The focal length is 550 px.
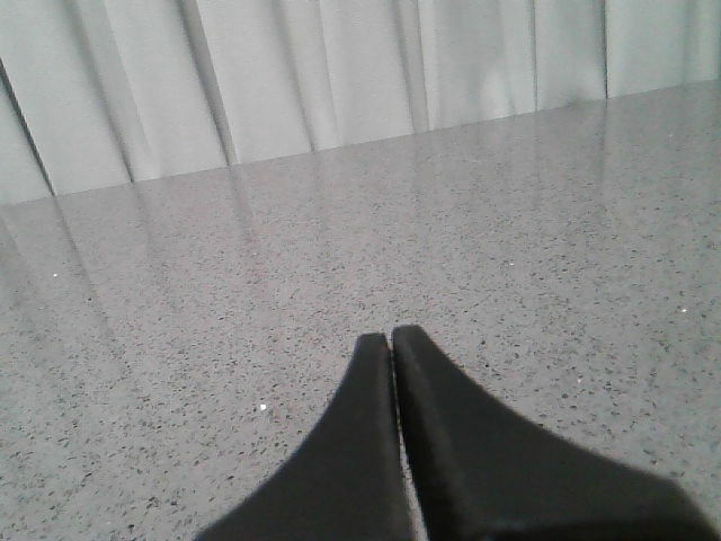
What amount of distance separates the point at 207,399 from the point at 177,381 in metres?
0.03

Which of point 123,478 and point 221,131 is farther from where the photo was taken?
point 221,131

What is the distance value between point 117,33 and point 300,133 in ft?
0.79

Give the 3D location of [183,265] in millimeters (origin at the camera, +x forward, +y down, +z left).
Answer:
(457, 17, 134)

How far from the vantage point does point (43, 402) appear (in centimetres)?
31.0

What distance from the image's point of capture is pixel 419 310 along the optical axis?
0.33m

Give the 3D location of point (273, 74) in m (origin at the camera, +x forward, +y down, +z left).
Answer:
(0.686, -0.209, 0.090)

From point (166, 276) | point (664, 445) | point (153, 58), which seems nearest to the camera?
point (664, 445)

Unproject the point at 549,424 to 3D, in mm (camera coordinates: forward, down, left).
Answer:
(232, 75, -84)

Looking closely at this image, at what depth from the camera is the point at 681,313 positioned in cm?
28.3

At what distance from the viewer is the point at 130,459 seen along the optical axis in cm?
25.6

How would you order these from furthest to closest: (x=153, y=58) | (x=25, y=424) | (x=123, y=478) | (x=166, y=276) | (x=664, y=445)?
(x=153, y=58)
(x=166, y=276)
(x=25, y=424)
(x=123, y=478)
(x=664, y=445)

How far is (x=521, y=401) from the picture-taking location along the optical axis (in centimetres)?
24.7

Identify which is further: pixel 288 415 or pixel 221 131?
pixel 221 131

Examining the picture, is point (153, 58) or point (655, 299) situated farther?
point (153, 58)

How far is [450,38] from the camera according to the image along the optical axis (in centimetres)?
67.9

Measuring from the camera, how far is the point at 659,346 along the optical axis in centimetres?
26.4

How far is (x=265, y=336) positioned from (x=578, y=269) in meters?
0.19

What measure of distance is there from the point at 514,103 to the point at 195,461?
614 millimetres

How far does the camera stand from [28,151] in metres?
0.71

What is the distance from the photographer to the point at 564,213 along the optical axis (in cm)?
41.8

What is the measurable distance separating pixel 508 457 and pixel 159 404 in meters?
0.26

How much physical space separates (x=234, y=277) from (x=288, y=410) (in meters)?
0.17
